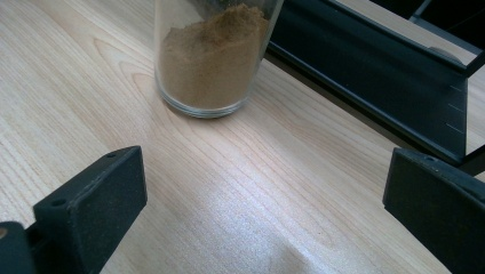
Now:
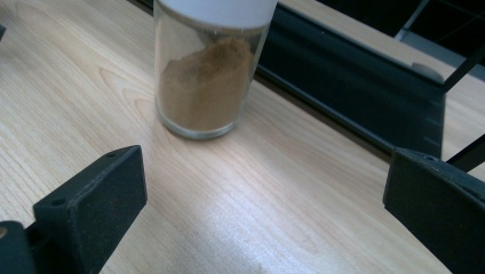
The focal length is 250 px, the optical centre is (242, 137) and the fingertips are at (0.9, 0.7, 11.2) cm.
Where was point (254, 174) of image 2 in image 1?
[264, 158]
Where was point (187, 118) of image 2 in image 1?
[190, 92]
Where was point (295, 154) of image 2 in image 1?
[308, 138]
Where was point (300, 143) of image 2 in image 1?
[313, 126]
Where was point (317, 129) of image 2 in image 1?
[331, 112]
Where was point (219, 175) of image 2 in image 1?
[225, 158]
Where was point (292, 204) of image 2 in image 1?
[305, 193]
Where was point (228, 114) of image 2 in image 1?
[236, 90]
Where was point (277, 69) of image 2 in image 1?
[288, 46]
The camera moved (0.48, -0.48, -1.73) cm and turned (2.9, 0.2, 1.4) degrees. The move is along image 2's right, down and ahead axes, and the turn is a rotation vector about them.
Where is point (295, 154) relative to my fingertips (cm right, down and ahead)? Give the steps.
Same point in image 1: (308, 138)
Lens distortion: small
With the camera's turn undone = (308, 138) rotated by (-2.9, -0.2, -1.4) degrees = (307, 149)
Shift in x = 307 − 295 = 12 px
Pixels from centre = 307 − 242 = 65 px
Depth = (focal length × move right − pixels from centre × move ahead) / shift = (250 × 0.48 − 65 × (-1.73)) / 12 = (120 − (-112.45)) / 12 = 232.45 / 12 = 19.4 cm
Right of the camera = (x − centre x) × depth / focal length = (295 − 242) × 19.4 / 250 = 4.1 cm
Down from the camera = (y − centre y) × depth / focal length = (154 − 137) × 19.4 / 250 = 1.3 cm
From the fingertips = (right, down, depth) − fingertips = (4.1, 1.3, 19.4) − (0.9, 0.7, 11.2) = (3.2, 0.6, 8.2) cm
Between the fingers? no
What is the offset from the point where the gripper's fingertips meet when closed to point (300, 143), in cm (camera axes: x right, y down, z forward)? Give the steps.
Same point in image 1: (313, 126)
Lens distortion: small
With the camera's turn undone = (313, 126) rotated by (-2.9, -0.2, -1.4) degrees = (312, 137)
Shift in x = 312 − 300 = 12 px
Pixels from centre = 312 − 242 = 70 px
Depth = (focal length × move right − pixels from centre × move ahead) / shift = (250 × 0.48 − 70 × (-1.73)) / 12 = (120 − (-121.1)) / 12 = 241.1 / 12 = 20.1 cm
Right of the camera = (x − centre x) × depth / focal length = (300 − 242) × 20.1 / 250 = 4.7 cm
Down from the camera = (y − centre y) × depth / focal length = (143 − 137) × 20.1 / 250 = 0.5 cm
From the fingertips = (right, down, depth) − fingertips = (4.7, 0.5, 20.1) − (0.9, 0.7, 11.2) = (3.8, -0.2, 8.9) cm
Between the fingers? no
